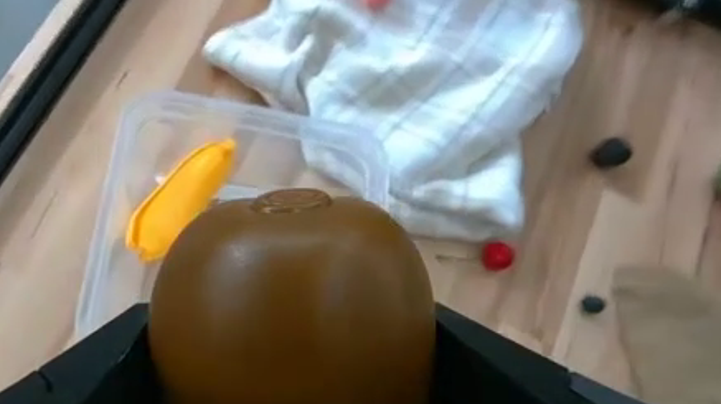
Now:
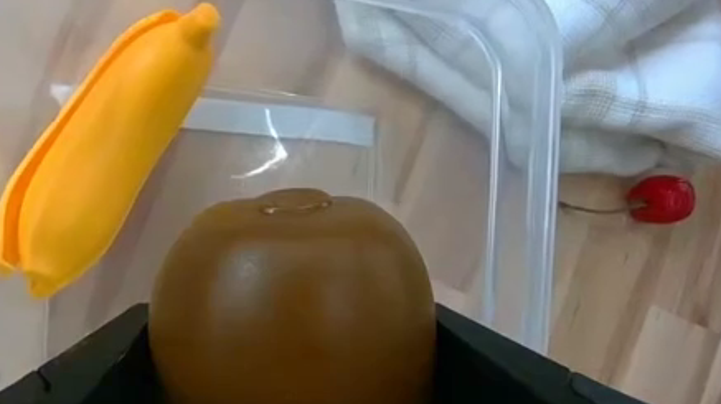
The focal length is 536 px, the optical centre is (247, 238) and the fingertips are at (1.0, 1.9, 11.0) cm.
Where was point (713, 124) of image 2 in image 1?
[503, 208]
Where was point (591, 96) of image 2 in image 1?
[439, 192]
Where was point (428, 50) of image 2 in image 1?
[349, 166]
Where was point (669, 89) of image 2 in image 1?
[480, 189]
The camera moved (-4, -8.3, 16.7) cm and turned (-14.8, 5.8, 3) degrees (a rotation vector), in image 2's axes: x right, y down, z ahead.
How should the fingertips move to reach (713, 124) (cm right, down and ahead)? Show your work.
In image 1: (503, 208)
Lens distortion: small
With the camera's turn undone = (503, 208) rotated by (14.8, -5.8, -3) degrees = (445, 56)
Shift in x = 445 - 713 = -268 px
Pixels from centre = 445 - 247 = 198 px
Depth = (focal length * move right - pixels from centre * move ahead) / shift = (536 * (-4) - 198 * 16.7) / (-268) = (-2144 - 3306.6) / (-268) = -5450.6 / (-268) = 20.3 cm
Right of the camera ~ 17.9 cm
Down from the camera ~ -4.4 cm
Offset = (right, down, depth) - fingertips = (17.9, -4.4, 20.3) - (1.0, 1.9, 11.0) = (16.9, -6.3, 9.3) cm
Between the fingers? no
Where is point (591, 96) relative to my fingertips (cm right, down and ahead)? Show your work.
In image 1: (439, 192)
Lens distortion: small
With the camera's turn undone = (439, 192) rotated by (14.8, -5.8, -3) degrees = (382, 41)
Shift in x = 382 - 591 = -209 px
Pixels from centre = 382 - 247 = 135 px
Depth = (focal length * move right - pixels from centre * move ahead) / shift = (536 * (-4) - 135 * 16.7) / (-209) = (-2144 - 2254.5) / (-209) = -4398.5 / (-209) = 21.0 cm
Right of the camera ~ 13.6 cm
Down from the camera ~ -5.7 cm
Offset = (right, down, depth) - fingertips = (13.6, -5.7, 21.0) - (1.0, 1.9, 11.0) = (12.6, -7.6, 10.0) cm
Between the fingers? no
